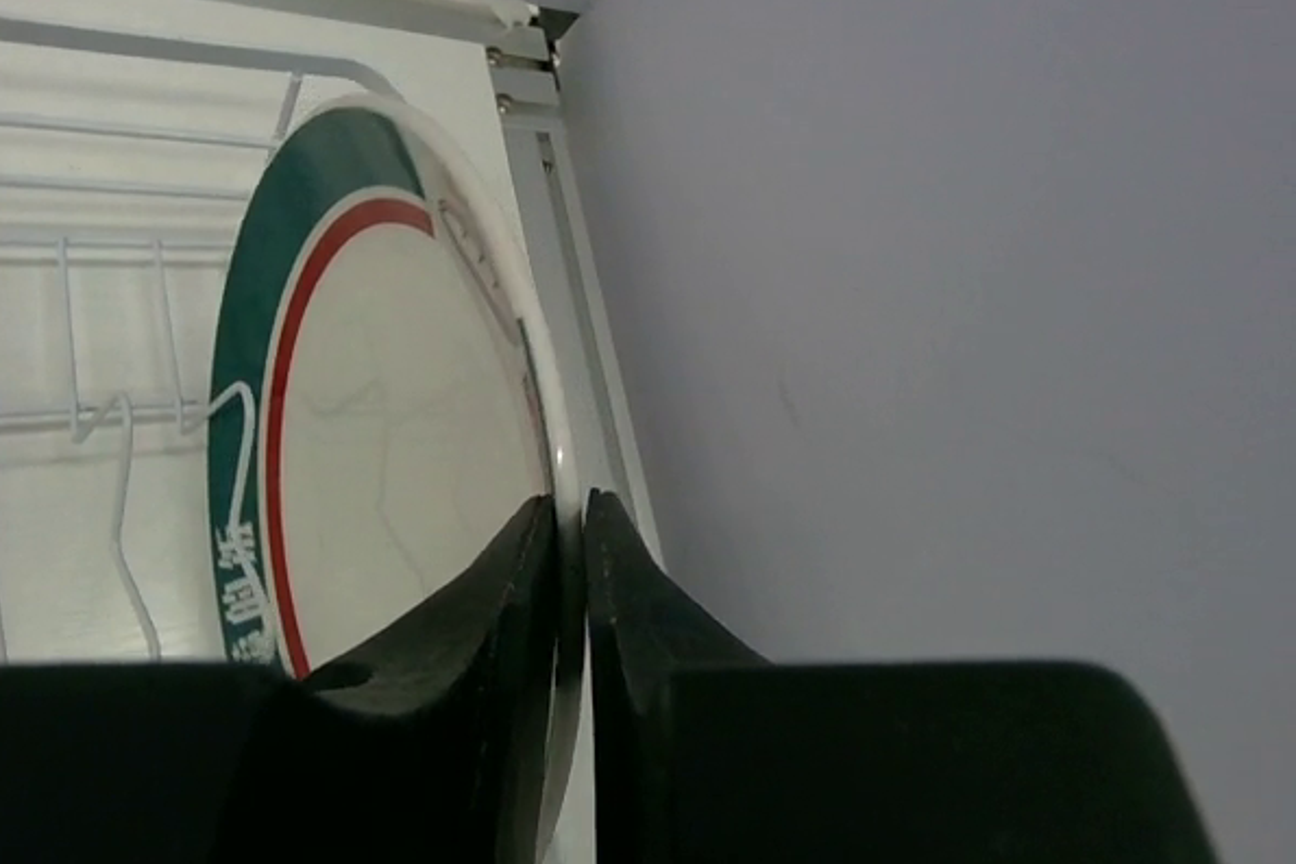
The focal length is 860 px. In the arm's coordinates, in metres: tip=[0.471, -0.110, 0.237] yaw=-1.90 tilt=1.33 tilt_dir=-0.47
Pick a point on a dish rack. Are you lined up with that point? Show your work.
Dish rack: at (83, 166)
Going straight down, the gripper lands at: (308, 660)
Offset right in the image: about -0.111 m
Offset up in the image: about 0.177 m
Image right, in the arm's axes = (cos(yaw), sin(yaw)) = (cos(-1.90), sin(-1.90)) = (-0.323, -0.946)
Image up, in the arm's axes = (-sin(yaw), cos(yaw)) = (0.946, -0.323)
Move = offset right * image right + offset up * image up = -0.111 * (-0.323, -0.946) + 0.177 * (0.946, -0.323) = (0.203, 0.048) m
Goal = tip + move = (0.471, -0.110) + (0.203, 0.048) = (0.674, -0.062) m
Length of the move = sqrt(0.203^2 + 0.048^2) = 0.209 m
Lined up (within 0.02 m)? 0.209 >= 0.02, so no
